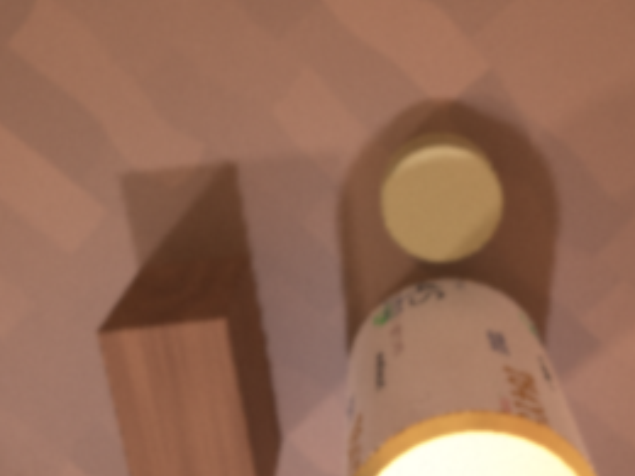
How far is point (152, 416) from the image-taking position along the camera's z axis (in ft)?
1.010

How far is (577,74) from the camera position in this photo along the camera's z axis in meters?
0.327

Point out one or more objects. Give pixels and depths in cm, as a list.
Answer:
- can [462, 467]: 25.2 cm
- block [194, 399]: 30.5 cm
- cylinder [440, 196]: 32.2 cm

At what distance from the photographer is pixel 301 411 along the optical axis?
373mm

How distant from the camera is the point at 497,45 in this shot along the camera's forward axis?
0.326 m

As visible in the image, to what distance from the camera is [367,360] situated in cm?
31.9
